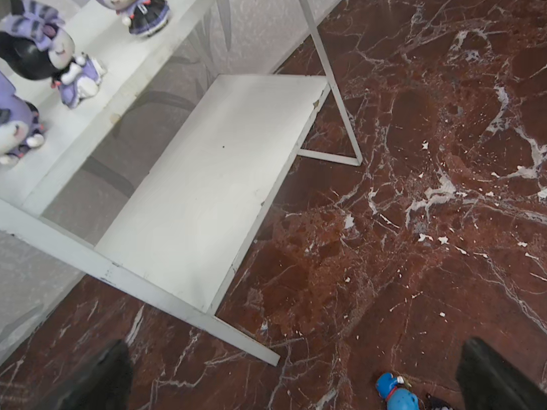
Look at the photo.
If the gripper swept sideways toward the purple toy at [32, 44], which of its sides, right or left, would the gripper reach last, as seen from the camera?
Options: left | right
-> left
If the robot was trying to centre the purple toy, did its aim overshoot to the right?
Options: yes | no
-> yes
